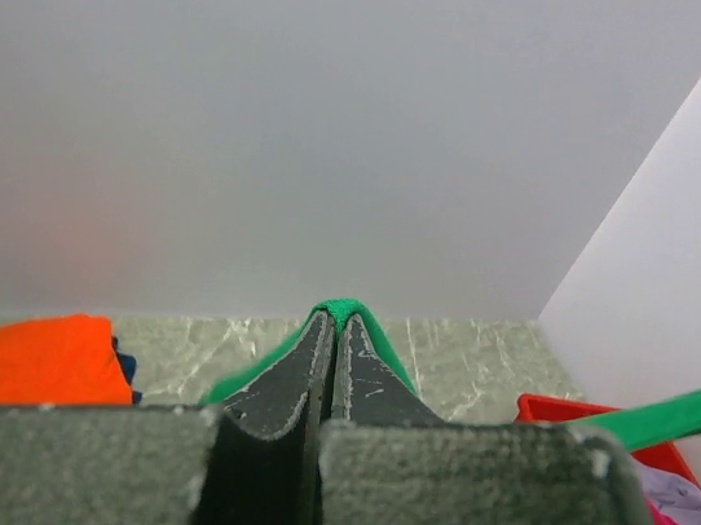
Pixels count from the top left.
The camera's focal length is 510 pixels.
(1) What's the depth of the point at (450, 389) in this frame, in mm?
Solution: 925 millimetres
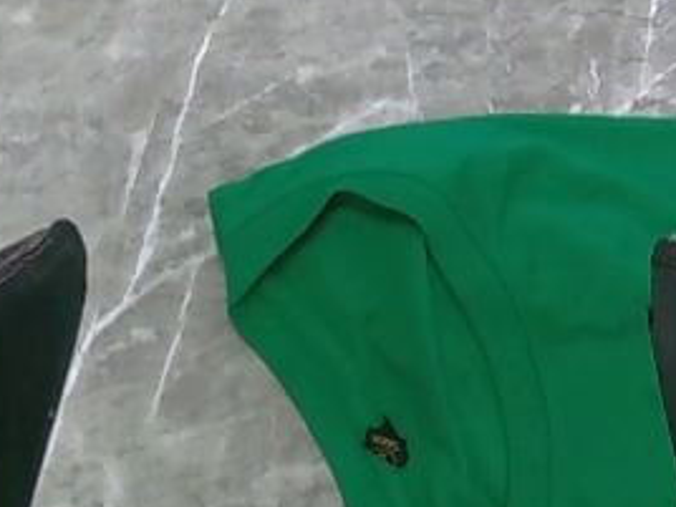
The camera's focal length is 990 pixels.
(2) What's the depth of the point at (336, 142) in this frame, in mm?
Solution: 386 millimetres
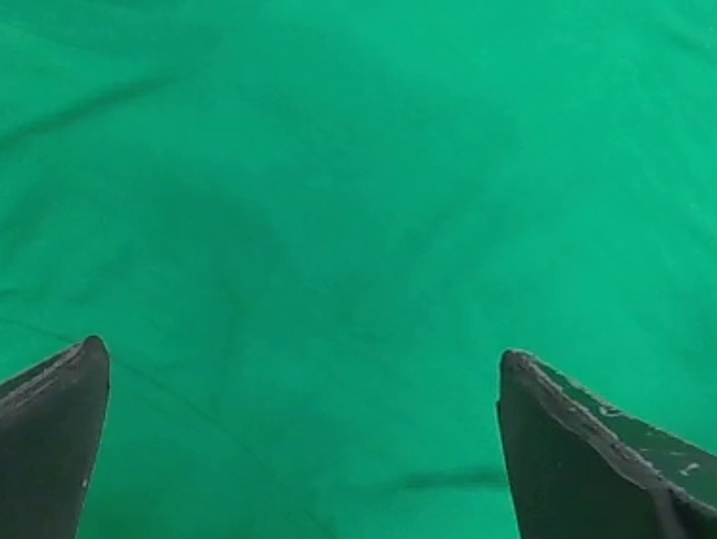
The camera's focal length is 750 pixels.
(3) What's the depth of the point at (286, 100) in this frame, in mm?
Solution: 312 millimetres
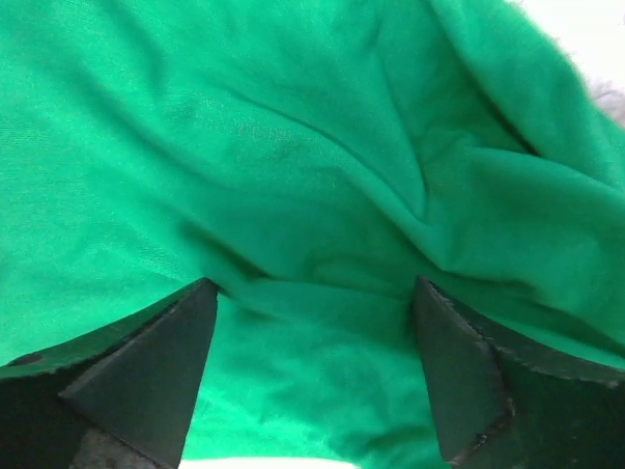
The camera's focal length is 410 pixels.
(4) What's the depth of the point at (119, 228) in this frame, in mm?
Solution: 158 millimetres
